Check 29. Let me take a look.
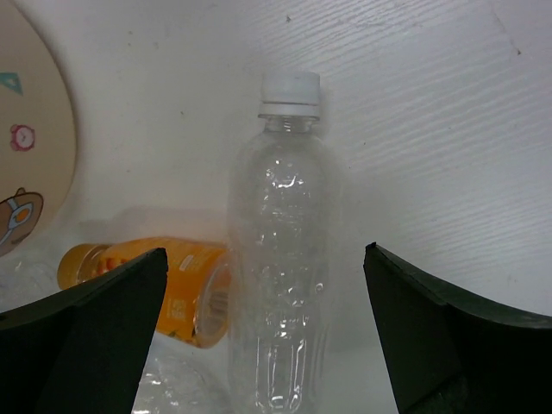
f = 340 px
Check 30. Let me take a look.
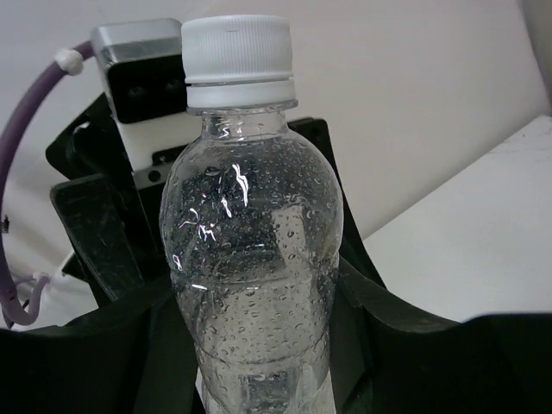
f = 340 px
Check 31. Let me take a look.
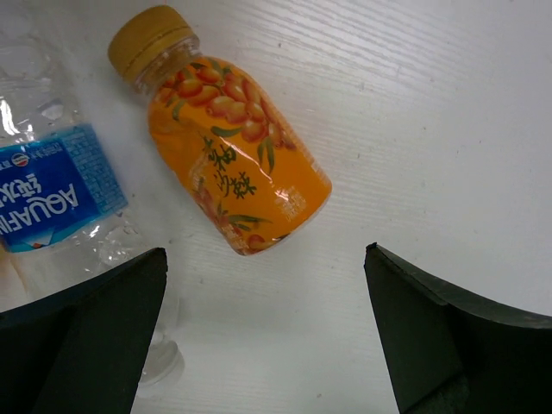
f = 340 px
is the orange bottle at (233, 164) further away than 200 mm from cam No.
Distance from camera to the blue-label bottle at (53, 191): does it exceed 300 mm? No.
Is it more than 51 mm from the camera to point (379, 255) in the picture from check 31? Yes.
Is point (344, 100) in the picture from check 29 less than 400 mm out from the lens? Yes.
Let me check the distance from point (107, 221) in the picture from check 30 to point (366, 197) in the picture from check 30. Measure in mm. Looks like 636 mm.
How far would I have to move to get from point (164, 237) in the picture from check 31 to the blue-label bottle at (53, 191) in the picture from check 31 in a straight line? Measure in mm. Best guess: 78 mm.
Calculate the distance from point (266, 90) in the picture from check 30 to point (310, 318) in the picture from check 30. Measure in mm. Roughly 60 mm.
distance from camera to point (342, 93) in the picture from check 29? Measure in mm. It's about 198 mm away.
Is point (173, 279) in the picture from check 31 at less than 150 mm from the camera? No.
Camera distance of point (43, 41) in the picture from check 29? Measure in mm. Point (43, 41) in the picture from check 29 sits about 227 mm away.
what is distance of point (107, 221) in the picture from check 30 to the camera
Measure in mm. Maybe 152 mm.
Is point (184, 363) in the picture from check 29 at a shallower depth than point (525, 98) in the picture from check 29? No.
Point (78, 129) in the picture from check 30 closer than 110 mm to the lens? No.
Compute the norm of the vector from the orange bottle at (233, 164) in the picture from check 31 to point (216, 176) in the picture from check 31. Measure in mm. Straight line: 11 mm.
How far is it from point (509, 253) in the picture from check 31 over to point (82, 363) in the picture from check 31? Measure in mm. The distance is about 279 mm.
